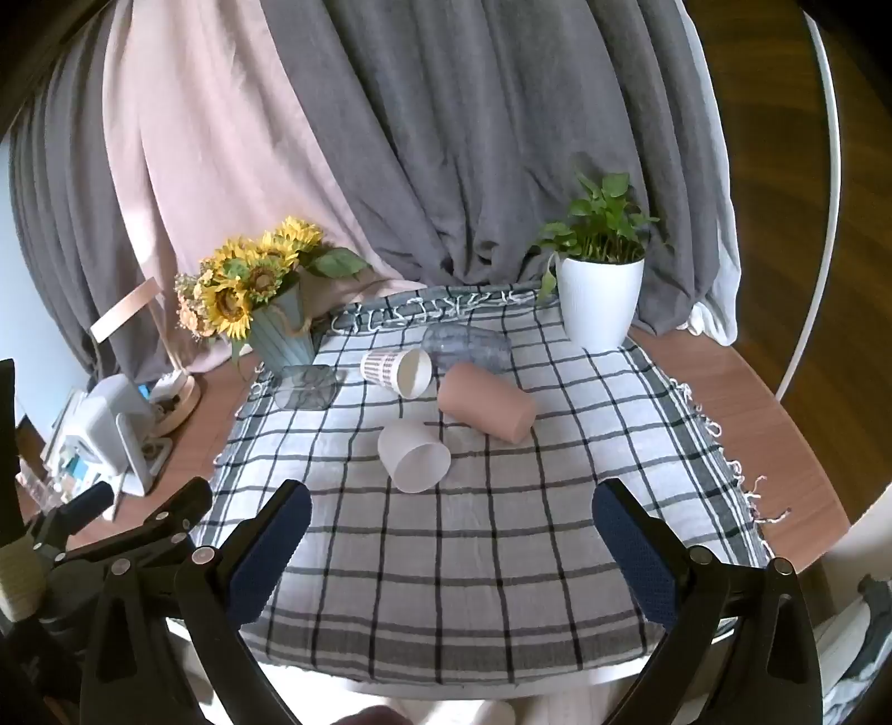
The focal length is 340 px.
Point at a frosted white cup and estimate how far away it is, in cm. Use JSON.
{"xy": [414, 456], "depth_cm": 34.0}
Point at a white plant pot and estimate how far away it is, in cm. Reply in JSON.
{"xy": [600, 301], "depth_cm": 44.6}
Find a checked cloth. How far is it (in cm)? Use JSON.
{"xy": [474, 530], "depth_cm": 32.1}
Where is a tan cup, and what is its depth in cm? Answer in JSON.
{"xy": [486, 409], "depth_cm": 38.4}
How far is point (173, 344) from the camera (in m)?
0.63
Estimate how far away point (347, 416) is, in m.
0.48
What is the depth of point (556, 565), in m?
0.28
